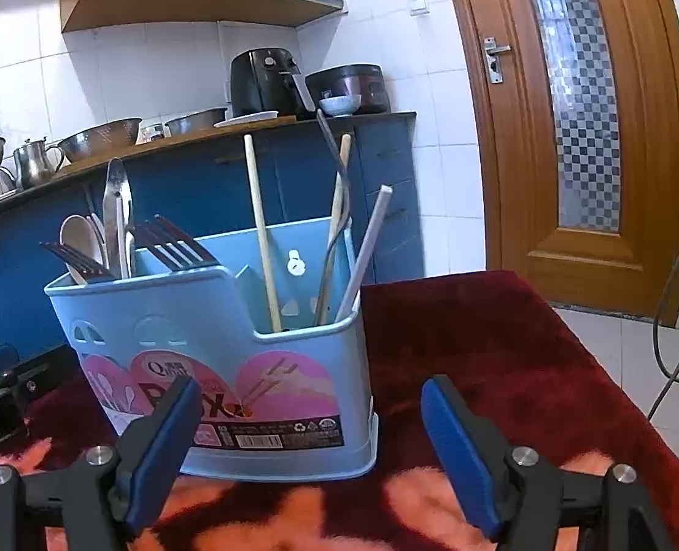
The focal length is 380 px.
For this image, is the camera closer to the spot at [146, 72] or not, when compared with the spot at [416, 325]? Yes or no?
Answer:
no
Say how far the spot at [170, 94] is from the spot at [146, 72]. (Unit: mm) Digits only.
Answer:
129
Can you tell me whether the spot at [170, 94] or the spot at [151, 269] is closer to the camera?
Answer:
spot at [151, 269]
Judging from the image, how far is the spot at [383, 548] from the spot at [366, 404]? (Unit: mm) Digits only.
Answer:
81
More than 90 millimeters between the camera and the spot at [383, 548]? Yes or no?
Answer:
yes
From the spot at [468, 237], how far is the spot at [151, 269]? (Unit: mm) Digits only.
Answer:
1467
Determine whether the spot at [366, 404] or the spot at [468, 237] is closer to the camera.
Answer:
spot at [366, 404]
